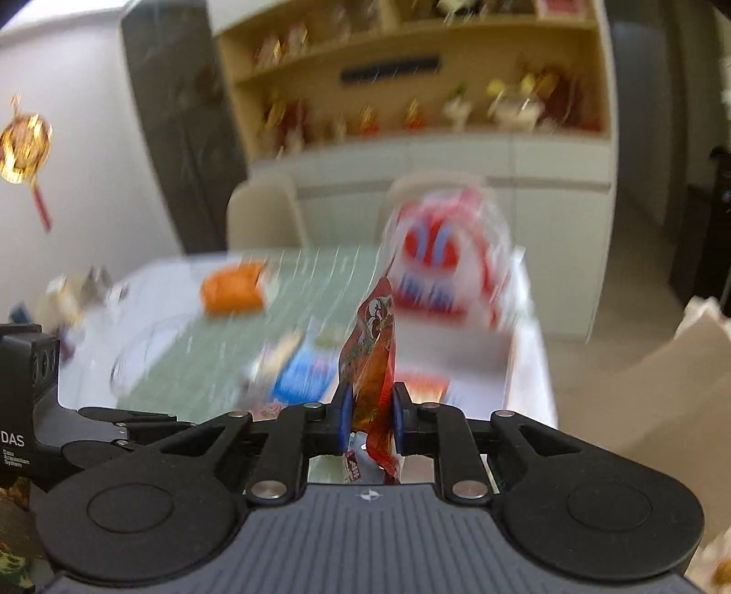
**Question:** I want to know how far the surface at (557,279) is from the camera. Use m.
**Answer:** The surface at (557,279) has a depth from the camera of 1.339 meters.

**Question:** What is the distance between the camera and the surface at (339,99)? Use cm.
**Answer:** In this image, the depth of the surface at (339,99) is roughly 146.3 centimeters.

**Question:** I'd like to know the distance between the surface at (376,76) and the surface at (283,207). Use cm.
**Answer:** Between the surface at (376,76) and the surface at (283,207), the distance is 77.8 centimeters.

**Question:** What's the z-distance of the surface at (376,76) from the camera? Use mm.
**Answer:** The depth of the surface at (376,76) is 1345 millimeters.

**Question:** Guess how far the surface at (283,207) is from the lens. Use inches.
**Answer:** The depth of the surface at (283,207) is 57.1 inches.

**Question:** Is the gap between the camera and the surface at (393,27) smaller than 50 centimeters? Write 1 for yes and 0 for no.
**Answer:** 0

